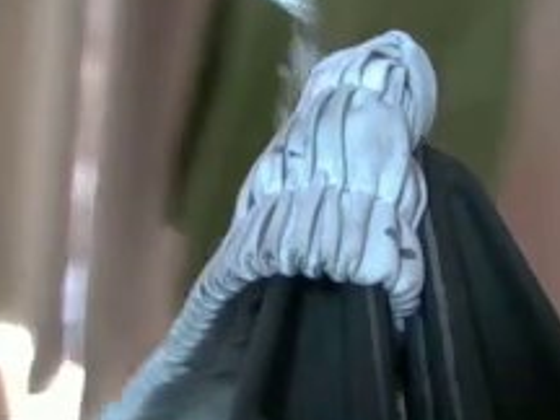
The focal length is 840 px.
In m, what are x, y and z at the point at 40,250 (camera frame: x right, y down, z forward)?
(-0.268, 0.046, 0.964)

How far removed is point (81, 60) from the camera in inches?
30.47

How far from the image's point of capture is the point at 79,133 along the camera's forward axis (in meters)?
0.827

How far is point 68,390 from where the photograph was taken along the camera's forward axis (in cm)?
110.2

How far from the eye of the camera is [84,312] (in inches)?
39.49

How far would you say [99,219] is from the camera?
883 millimetres

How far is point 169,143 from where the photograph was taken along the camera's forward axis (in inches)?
33.03

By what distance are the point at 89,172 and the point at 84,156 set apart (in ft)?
0.062

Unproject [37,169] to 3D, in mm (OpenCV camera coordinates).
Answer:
(-249, -41, 886)

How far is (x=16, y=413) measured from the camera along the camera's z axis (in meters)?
1.081

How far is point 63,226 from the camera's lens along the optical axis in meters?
0.932

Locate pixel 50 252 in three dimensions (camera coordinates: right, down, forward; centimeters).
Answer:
(-25.6, 4.9, 96.4)

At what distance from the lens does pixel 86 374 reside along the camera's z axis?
1.066 m
